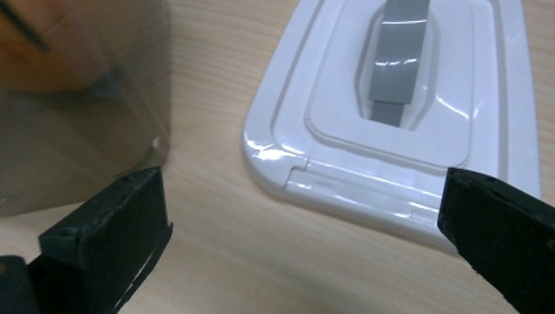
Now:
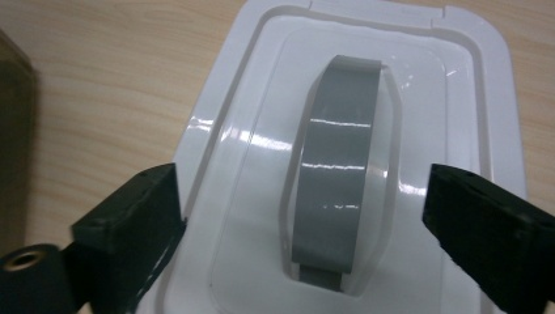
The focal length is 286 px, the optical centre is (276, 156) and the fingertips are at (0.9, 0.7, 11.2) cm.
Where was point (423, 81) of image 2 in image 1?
[455, 15]
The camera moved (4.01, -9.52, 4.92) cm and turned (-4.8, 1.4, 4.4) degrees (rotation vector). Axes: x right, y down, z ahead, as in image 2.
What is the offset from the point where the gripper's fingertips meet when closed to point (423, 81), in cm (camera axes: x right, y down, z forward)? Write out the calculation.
Match in image 1: (455, 15)
Lens distortion: small
Without the rotation = (455, 15) rotated by (4.8, -1.4, -4.4) degrees = (441, -28)
Disparity in y = -28 − 81 = -109 px
Pixels from centre = -28 − 156 = -184 px
Depth = (focal length × move down − pixels from centre × move ahead) / disparity = (286 × (-9.52) − (-184) × 4.92) / (-109) = (-2722.72 − (-905.28)) / (-109) = -1817.44 / (-109) = 16.7 cm
Right of the camera = (x − centre x) × depth / focal length = (423 − 276) × 16.7 / 286 = 8.6 cm
Down from the camera = (y − centre y) × depth / focal length = (81 − 156) × 16.7 / 286 = -4.4 cm
Offset = (right, down, depth) − fingertips = (8.6, -4.4, 16.7) − (0.9, 0.7, 11.2) = (7.7, -5.1, 5.5) cm
If I closed now, would that point be between the fingertips? no
